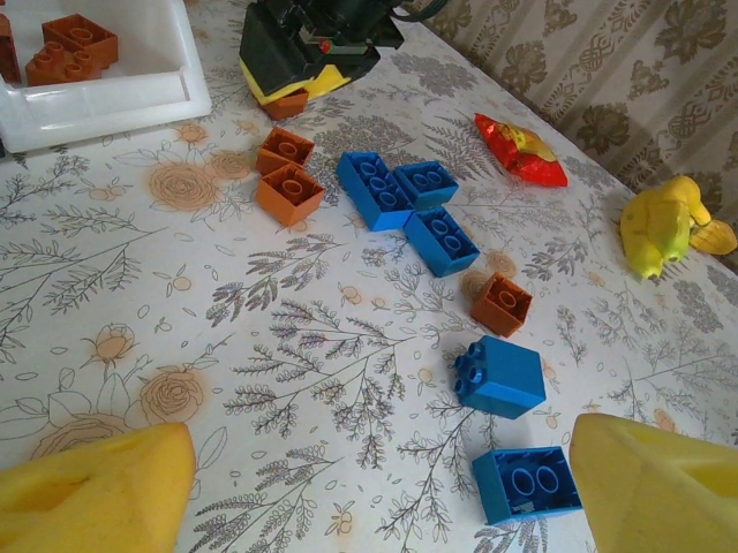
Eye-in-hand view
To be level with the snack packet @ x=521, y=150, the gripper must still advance 15.6 in.
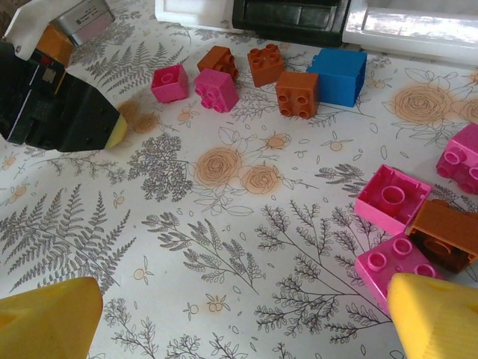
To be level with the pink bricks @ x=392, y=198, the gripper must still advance 3.5 in.
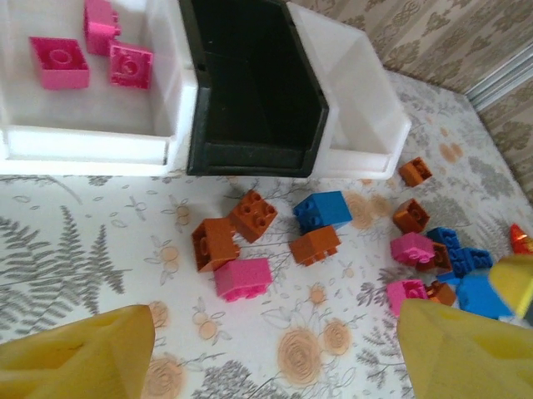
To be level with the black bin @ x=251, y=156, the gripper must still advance 7.4 in.
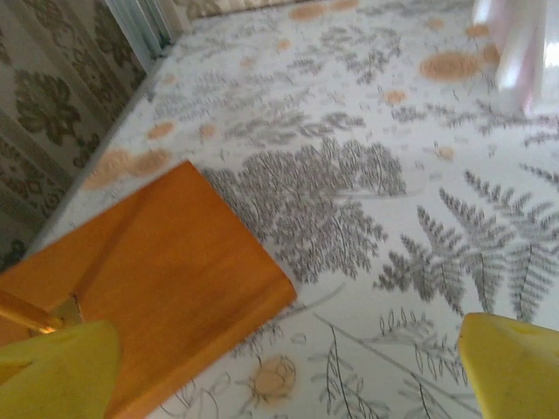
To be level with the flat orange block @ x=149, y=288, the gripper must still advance 2.6 in.
